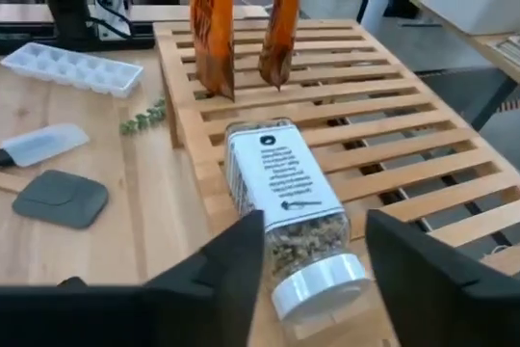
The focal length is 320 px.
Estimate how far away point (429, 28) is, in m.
2.831
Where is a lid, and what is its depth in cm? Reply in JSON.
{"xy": [325, 285], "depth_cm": 10.5}
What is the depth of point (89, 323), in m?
0.035
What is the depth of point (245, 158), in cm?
13.8
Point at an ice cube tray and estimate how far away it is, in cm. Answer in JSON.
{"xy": [47, 63], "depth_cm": 48.0}
